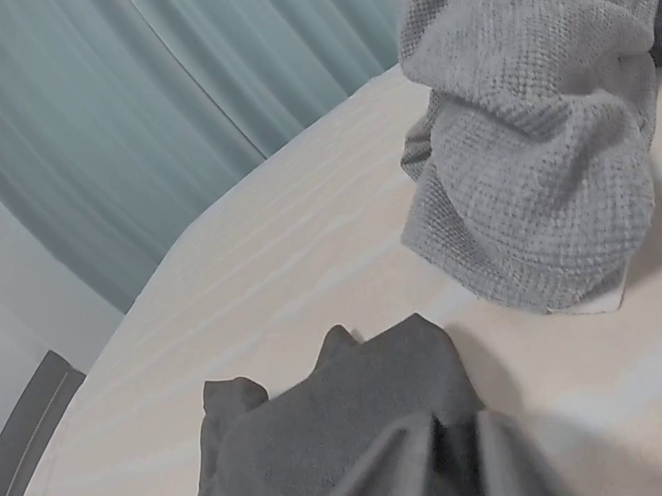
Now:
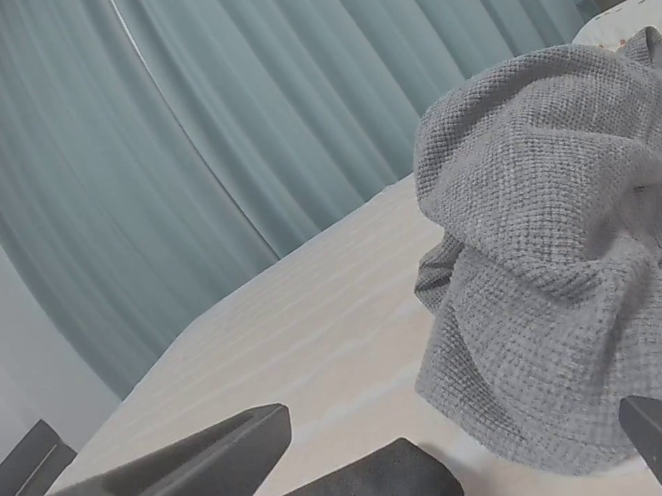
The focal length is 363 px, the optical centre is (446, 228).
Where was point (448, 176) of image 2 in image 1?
[431, 36]
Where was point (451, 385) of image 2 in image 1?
[434, 233]
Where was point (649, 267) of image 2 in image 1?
[623, 117]
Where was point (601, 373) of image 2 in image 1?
[566, 197]
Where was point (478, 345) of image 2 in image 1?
[453, 182]
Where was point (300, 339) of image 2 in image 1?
[291, 224]
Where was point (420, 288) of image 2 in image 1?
[406, 161]
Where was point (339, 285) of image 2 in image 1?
[328, 171]
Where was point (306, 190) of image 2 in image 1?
[291, 87]
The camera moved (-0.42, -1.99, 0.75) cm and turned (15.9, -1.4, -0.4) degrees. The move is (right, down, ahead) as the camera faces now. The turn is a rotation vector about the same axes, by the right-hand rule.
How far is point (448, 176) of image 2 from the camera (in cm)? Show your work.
Match in image 1: (431, 36)
Lens distortion: too large to triangulate
Depth ≈ 18.5 cm
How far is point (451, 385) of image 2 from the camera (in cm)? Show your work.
Match in image 1: (434, 233)
Lens distortion: too large to triangulate
Depth ≈ 14.7 cm
